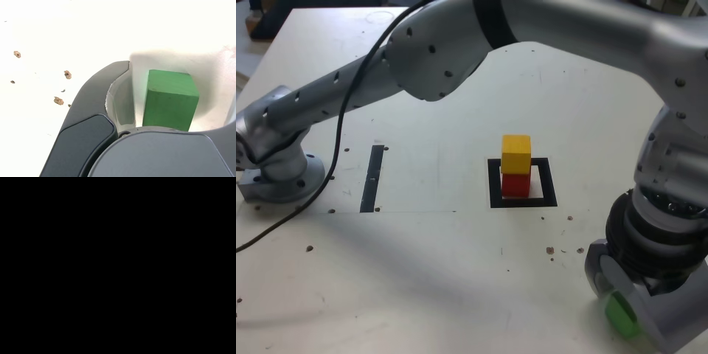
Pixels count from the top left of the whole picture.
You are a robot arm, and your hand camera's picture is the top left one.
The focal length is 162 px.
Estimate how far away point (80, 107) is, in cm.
7.7
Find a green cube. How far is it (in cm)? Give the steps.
Position in the image: (170, 100)
Edges: (146, 97), (197, 103)
Apparent size = sqrt((197 - 146)^2 + (103 - 97)^2) = 51 px
True size ≈ 4.0 cm
Depth = focal length * true size / apparent size = 162 * 4.0 / 51 = 12.7 cm
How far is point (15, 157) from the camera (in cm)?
25.4
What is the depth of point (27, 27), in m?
0.154
